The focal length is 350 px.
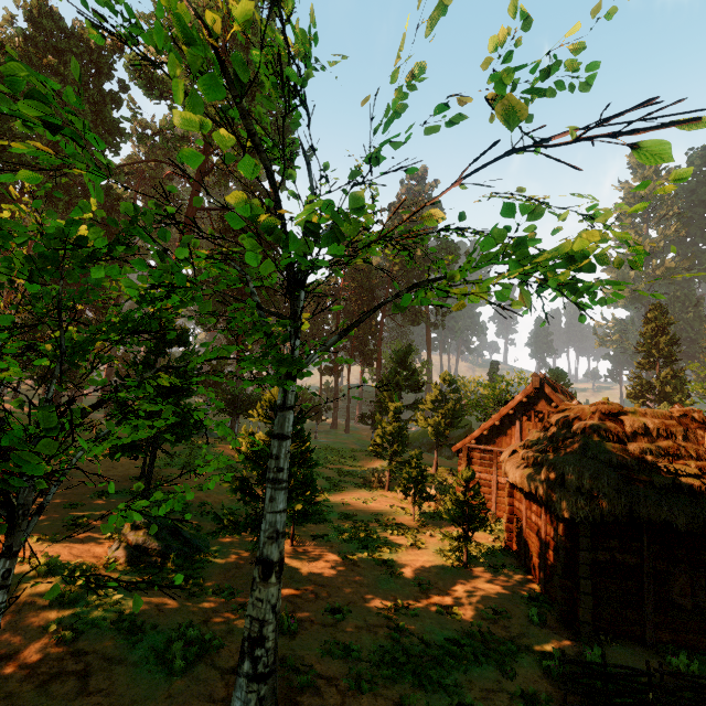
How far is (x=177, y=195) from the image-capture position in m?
51.6

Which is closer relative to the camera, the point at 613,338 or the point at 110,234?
the point at 110,234

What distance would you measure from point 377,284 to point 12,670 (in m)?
60.7

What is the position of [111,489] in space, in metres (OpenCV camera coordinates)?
(-2.12, 1.20, 3.10)

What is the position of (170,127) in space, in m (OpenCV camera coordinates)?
(-15.87, -19.61, 30.69)

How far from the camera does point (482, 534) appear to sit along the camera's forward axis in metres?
17.3

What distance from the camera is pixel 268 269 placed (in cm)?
615

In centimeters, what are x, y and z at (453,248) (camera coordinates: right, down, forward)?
(1855, -1916, 6488)

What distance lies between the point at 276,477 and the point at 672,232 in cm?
10367

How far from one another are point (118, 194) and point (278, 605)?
4700 centimetres

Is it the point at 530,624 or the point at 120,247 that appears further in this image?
the point at 530,624

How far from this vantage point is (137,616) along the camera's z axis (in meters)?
8.09

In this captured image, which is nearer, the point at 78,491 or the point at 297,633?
the point at 297,633

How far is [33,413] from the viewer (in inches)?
199

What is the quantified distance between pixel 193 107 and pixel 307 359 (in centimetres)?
428

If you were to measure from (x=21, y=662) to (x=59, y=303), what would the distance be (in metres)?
7.03

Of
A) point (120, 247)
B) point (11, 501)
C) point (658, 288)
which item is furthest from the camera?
point (658, 288)

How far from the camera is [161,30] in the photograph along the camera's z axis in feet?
14.4

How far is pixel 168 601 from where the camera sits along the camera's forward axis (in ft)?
29.9

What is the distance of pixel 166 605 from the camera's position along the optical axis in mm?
8891

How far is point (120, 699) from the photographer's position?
19.9 ft

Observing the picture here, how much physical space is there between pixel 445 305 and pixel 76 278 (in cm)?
583

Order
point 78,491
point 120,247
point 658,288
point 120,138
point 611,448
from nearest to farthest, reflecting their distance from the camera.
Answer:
point 120,247, point 611,448, point 78,491, point 120,138, point 658,288
